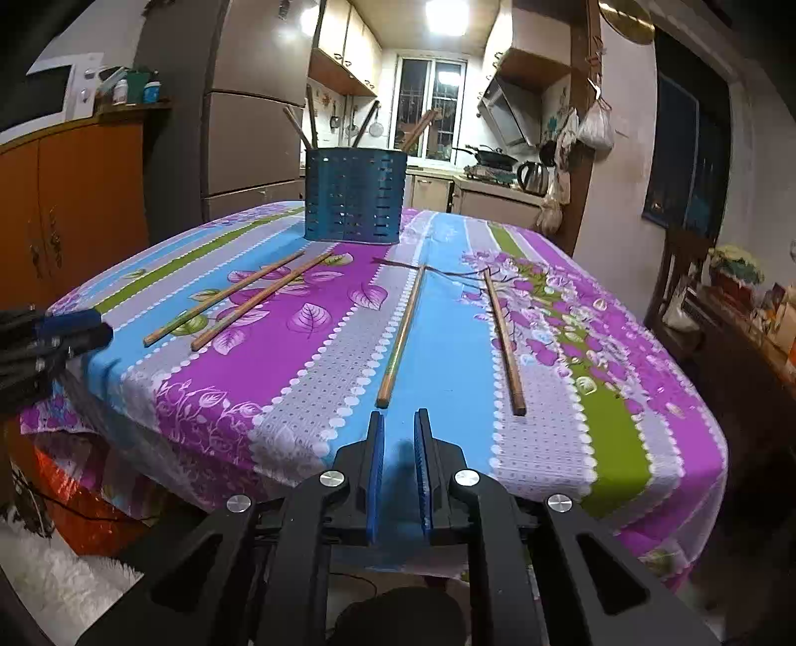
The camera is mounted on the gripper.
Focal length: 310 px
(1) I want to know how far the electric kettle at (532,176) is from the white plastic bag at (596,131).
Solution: 57.8 cm
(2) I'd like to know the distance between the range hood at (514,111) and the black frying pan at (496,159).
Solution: 41.5 cm
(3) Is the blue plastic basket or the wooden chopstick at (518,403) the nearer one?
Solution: the wooden chopstick
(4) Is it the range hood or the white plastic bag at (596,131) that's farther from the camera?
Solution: the range hood
